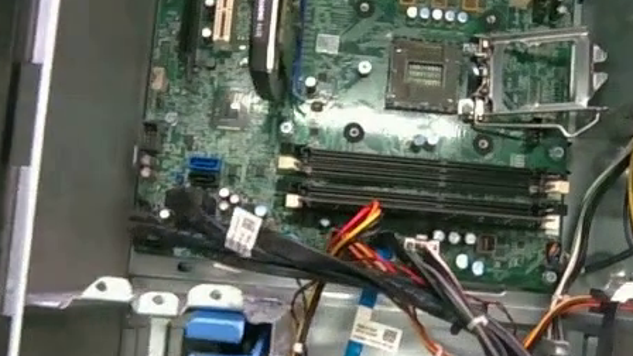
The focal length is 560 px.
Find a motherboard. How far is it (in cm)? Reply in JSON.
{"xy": [358, 51], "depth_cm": 32.5}
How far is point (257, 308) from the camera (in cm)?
18.9
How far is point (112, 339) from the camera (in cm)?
30.7
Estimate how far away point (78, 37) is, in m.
0.210
